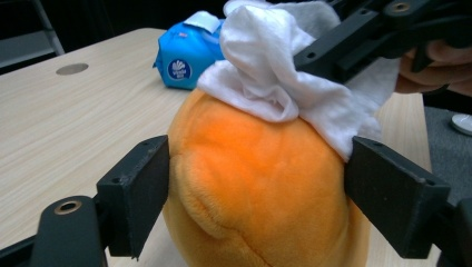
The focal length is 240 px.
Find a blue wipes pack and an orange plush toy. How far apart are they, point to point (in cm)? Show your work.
Blue wipes pack: at (189, 52), depth ≈ 30.4 cm
Orange plush toy: at (261, 211), depth ≈ 7.7 cm
Difference in the image plane ≈ 14.3 cm
Depth difference = 30.4 - 7.7 = 22.7 cm
Straight-line distance = sqrt(difference in the image plane^2 + depth difference^2) = sqrt(14.3^2 + 22.7^2) = 26.8 cm
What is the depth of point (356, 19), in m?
0.090
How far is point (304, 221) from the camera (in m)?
0.078
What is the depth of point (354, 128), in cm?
9.9
